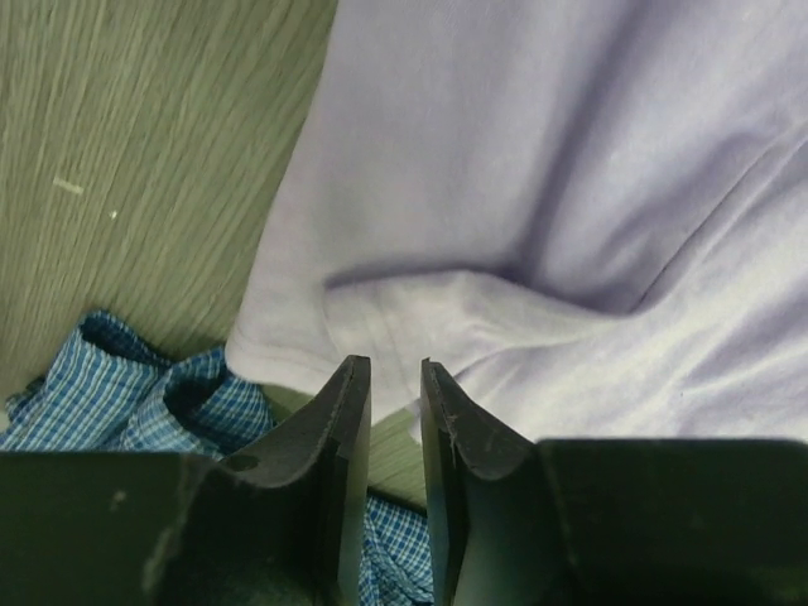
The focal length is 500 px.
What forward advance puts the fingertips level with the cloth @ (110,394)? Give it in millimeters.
41
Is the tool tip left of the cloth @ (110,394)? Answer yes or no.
no
